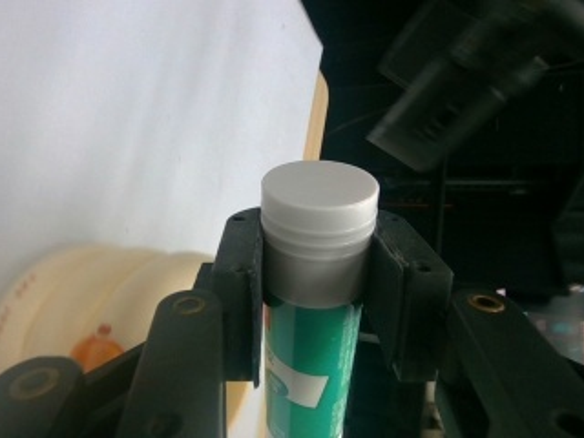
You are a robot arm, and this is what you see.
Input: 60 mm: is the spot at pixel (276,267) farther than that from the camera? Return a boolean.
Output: True
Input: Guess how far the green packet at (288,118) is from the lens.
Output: I can't find the green packet in this picture.
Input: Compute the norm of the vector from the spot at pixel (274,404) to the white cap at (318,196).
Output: Approx. 71 mm.
